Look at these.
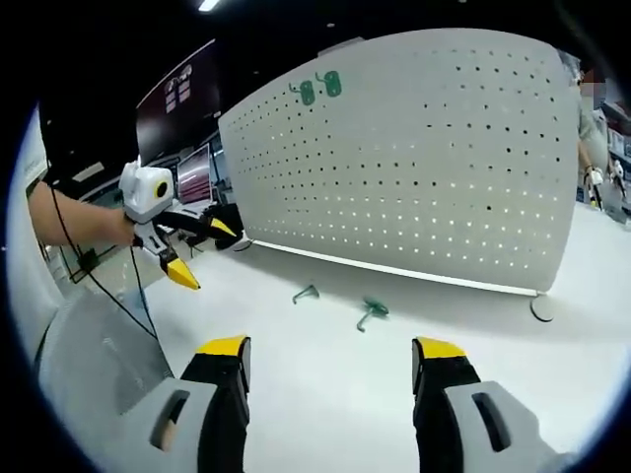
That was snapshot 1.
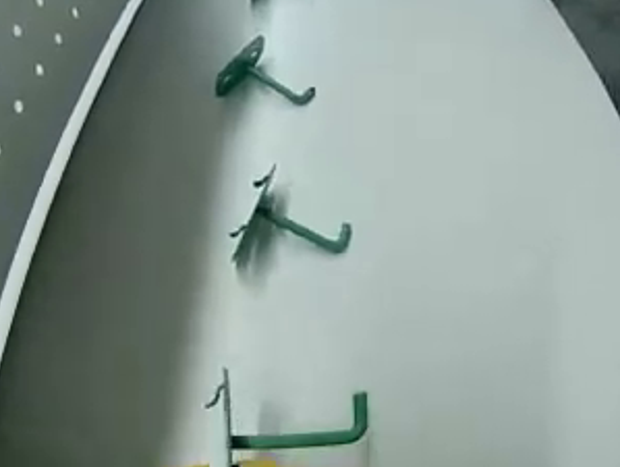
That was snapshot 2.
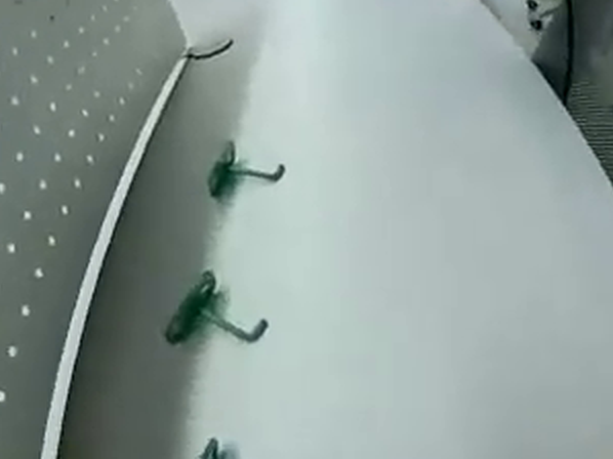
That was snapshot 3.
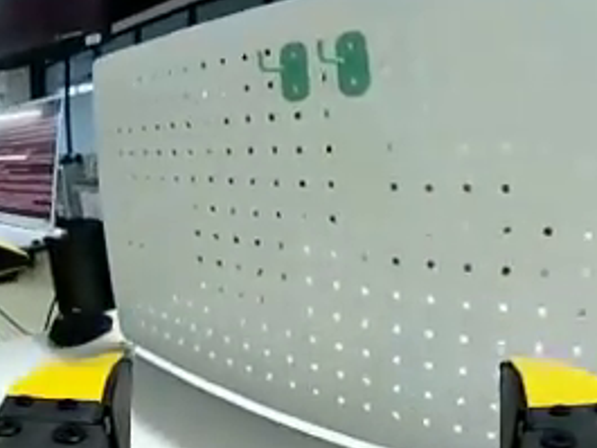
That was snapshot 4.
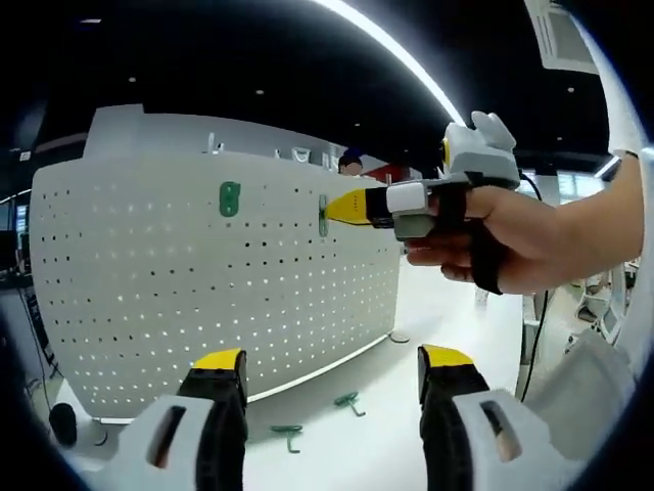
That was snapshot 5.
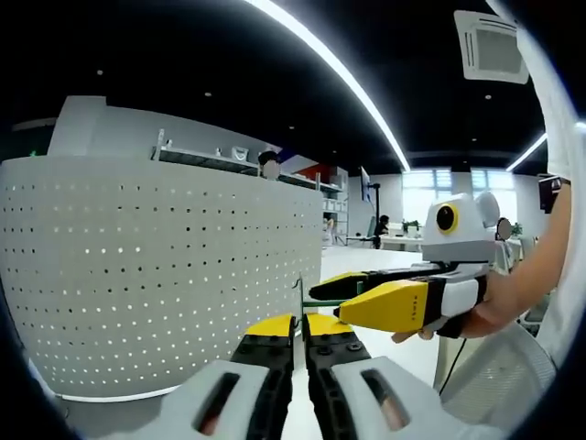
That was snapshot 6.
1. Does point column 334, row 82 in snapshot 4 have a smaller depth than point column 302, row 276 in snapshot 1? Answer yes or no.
Yes
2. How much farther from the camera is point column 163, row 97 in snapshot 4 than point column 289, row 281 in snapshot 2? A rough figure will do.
27cm
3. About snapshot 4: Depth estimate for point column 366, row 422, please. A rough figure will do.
Approx. 37cm
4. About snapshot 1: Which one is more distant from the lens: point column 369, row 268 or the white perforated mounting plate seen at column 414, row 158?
Point column 369, row 268
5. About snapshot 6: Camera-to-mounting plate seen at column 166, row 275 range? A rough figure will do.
Approx. 22cm
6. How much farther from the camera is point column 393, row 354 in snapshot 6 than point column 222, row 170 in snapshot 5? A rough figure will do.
9cm
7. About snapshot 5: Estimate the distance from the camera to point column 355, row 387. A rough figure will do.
Approx. 33cm
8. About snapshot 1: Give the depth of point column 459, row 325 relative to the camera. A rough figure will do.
Approx. 21cm
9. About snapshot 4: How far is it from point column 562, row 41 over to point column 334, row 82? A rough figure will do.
Approx. 16cm
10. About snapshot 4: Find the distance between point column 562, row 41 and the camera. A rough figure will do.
Approx. 23cm
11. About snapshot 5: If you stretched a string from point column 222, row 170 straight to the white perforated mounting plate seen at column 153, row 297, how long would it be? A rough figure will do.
Approx. 18cm
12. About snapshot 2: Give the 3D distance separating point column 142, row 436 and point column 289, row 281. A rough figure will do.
Approx. 9cm
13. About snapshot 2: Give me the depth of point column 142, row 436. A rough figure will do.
Approx. 14cm
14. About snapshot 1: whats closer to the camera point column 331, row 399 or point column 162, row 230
Point column 331, row 399
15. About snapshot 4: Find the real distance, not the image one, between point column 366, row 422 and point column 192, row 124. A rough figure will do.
Approx. 30cm
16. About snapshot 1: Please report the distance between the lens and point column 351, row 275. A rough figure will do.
Approx. 36cm
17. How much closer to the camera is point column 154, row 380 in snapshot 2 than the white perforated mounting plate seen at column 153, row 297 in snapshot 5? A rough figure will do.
3cm
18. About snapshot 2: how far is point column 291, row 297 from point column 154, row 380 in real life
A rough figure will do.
Approx. 6cm
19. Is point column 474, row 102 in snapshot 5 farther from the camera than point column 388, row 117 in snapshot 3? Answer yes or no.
Yes
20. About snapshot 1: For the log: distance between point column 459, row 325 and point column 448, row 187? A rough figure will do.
Approx. 18cm
